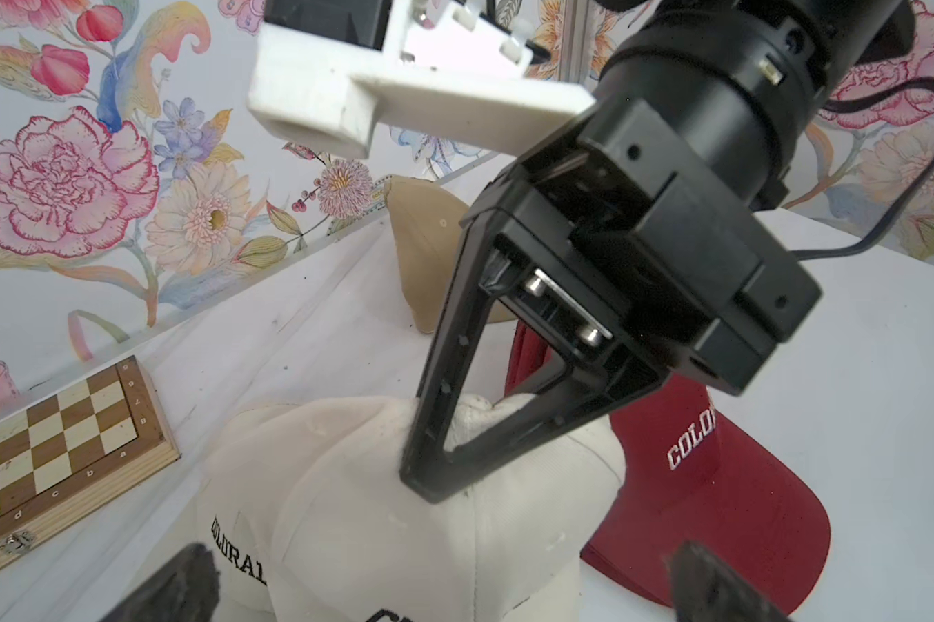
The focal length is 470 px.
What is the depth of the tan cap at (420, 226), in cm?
47.8
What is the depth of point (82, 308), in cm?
50.5
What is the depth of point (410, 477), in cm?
13.9
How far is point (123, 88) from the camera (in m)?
0.447
